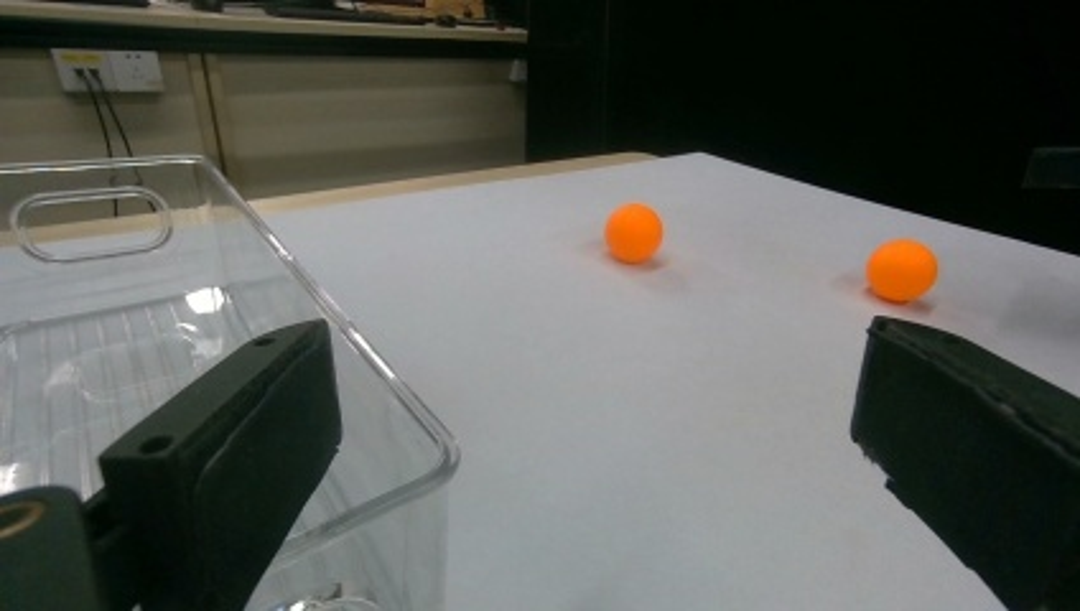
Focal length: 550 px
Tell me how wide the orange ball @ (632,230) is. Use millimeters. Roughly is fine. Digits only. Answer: 36
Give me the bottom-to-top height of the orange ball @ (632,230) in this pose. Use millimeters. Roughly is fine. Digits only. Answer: 35
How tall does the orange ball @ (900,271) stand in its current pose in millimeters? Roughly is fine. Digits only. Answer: 39
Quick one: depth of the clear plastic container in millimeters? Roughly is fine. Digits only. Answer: 276
